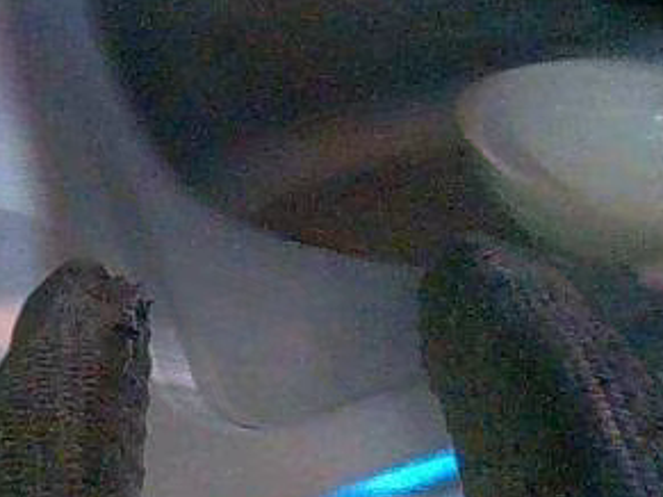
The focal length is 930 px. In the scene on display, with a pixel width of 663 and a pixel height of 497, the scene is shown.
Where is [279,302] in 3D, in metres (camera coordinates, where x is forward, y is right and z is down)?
(0.199, -0.012, 0.012)

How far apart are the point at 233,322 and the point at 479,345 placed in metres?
0.113

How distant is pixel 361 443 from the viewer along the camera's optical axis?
165 mm

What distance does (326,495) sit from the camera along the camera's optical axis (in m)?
0.157

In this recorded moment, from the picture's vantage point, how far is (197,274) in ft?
0.686

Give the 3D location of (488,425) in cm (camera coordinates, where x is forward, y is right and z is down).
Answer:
(8.5, 1.4, 1.6)

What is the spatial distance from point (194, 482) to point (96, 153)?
0.421 feet

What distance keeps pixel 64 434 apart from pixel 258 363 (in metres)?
0.116

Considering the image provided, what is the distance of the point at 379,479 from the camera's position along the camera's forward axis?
0.159 meters

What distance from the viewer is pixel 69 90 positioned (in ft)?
0.971

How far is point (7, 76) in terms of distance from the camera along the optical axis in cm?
31.0

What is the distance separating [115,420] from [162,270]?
0.137m

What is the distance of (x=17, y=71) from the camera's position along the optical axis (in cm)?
30.8

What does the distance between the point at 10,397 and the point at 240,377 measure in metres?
0.111

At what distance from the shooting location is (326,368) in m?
0.181

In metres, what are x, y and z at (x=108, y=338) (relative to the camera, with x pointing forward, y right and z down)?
(0.083, -0.021, 0.008)

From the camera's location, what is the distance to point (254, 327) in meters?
0.193
